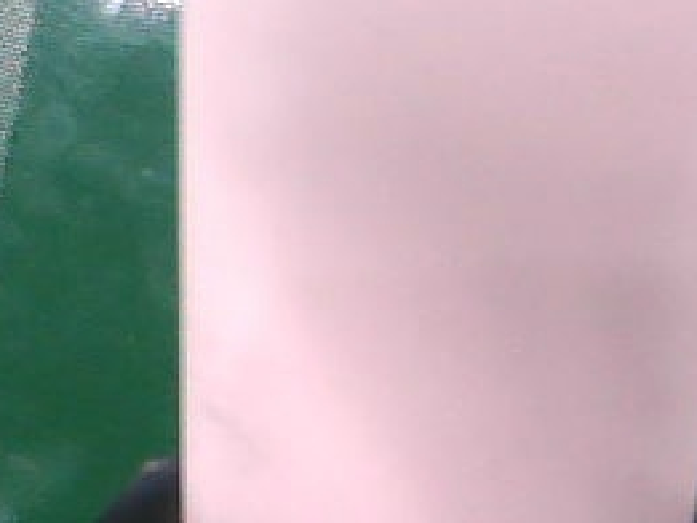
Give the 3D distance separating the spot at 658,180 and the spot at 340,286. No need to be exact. Around 2 cm, point to point.
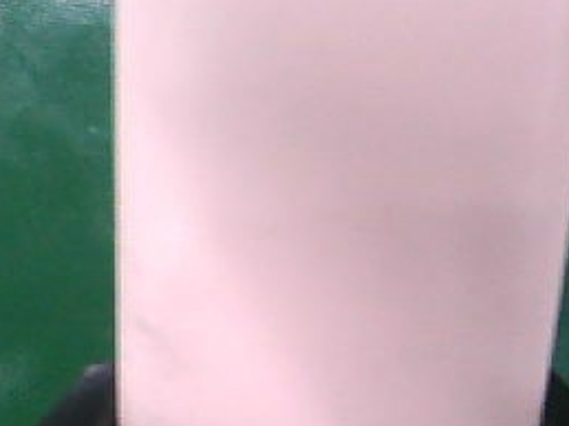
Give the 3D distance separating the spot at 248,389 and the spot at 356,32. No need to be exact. Around 3 cm, point to point.
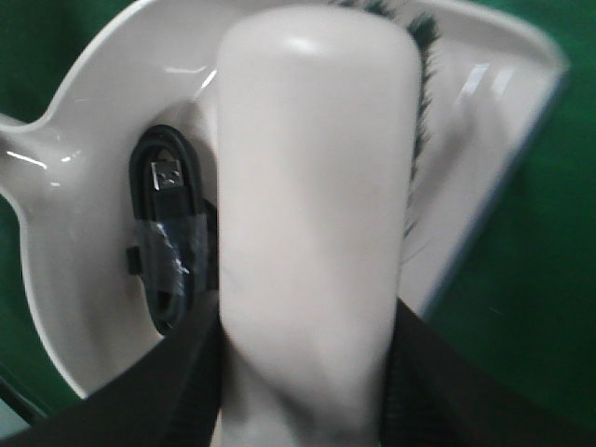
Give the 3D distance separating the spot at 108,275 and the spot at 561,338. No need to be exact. Around 21 cm, point to point.
